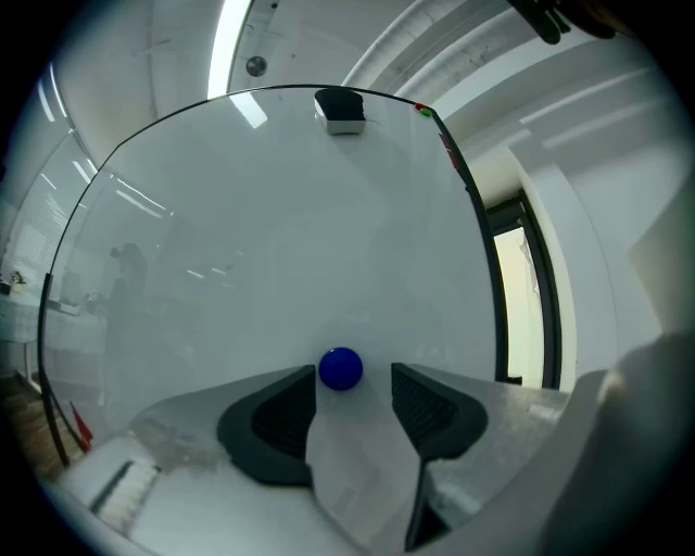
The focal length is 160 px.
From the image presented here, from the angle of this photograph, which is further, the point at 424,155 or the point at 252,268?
the point at 424,155

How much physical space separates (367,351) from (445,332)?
0.227 feet

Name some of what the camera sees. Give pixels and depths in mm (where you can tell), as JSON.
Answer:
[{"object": "whiteboard", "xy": [273, 240], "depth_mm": 124}, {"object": "black eraser", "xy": [339, 110]}, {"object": "small blue round magnet", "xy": [342, 368], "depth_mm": 103}]

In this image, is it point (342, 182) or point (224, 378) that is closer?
point (224, 378)

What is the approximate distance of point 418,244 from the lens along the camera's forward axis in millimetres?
143

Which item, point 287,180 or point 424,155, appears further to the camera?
point 424,155

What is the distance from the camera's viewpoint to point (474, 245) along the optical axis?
155 mm

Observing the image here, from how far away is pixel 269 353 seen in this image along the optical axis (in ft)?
0.334

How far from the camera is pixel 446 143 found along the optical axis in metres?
0.216

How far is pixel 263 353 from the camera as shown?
3.98 inches

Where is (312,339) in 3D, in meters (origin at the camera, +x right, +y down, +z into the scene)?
(-0.027, 0.041, 0.109)

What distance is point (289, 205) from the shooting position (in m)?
0.135

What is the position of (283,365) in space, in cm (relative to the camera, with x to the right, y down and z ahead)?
(-4.6, 5.9, 10.1)

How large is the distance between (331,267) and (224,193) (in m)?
0.137

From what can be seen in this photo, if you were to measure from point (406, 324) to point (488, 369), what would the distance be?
104 millimetres

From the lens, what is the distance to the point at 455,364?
0.384 feet

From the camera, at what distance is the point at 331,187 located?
147 mm

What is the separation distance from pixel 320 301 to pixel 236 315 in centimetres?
6.4
